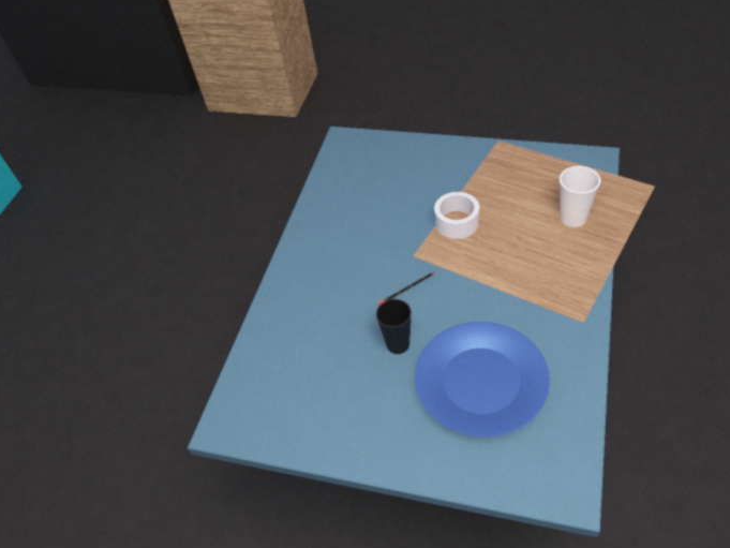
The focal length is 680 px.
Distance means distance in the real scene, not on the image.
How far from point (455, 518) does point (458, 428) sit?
68.9 cm

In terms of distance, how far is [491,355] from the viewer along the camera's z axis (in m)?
1.272

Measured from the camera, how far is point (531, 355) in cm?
125.0

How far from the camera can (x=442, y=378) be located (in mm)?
1252

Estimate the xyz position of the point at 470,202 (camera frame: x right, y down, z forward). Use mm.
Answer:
(231, -157, 1487)

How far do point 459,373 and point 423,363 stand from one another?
6.9 centimetres

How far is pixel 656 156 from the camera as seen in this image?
2521 mm

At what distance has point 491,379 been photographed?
4.066 ft

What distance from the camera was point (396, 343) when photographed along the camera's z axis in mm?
1268

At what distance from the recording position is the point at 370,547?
67.90 inches

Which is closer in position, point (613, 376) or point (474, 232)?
point (474, 232)

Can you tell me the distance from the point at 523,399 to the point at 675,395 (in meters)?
0.925

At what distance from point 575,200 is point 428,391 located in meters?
0.509

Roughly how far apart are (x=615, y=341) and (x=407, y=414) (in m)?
1.062

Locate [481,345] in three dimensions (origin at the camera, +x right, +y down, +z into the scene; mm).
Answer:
(224, 137, 1286)

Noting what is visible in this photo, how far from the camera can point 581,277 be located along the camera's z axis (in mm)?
1368

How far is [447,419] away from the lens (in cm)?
118.4

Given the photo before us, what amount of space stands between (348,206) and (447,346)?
0.461 metres

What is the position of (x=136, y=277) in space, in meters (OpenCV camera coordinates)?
(-0.818, 0.012, 2.435)
